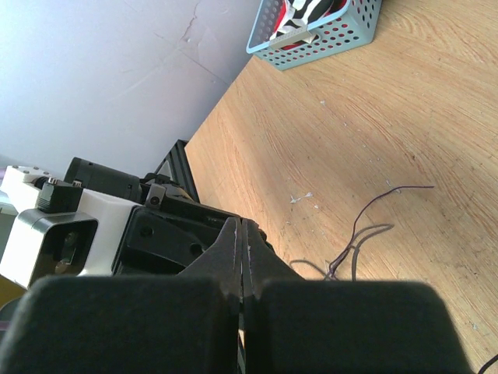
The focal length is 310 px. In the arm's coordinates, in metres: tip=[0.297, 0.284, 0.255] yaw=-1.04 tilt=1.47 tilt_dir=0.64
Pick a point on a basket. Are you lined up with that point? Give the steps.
Basket: at (348, 29)
Where the gripper would land if lowered straight down: (431, 297)
Error right in the picture ~ 0.014 m, after correcting for the viewing angle (in raw pixels, the point is left of the landing spot)
Error up in the picture ~ 0.357 m
Picture right, in the arm's axes = (cos(yaw), sin(yaw)) = (cos(-1.04), sin(-1.04)) = (0.506, -0.862)
Picture up, in the arm's axes = (-sin(yaw), cos(yaw)) = (0.862, 0.506)
Move = error right * picture right + error up * picture up = 0.014 * (0.506, -0.862) + 0.357 * (0.862, 0.506) = (0.315, 0.169) m
Goal = tip + move = (0.297, 0.284) + (0.315, 0.169) = (0.612, 0.453) m
Length of the move = sqrt(0.315**2 + 0.169**2) = 0.357 m
Lined up (within 0.02 m)? 0.357 >= 0.02, so no
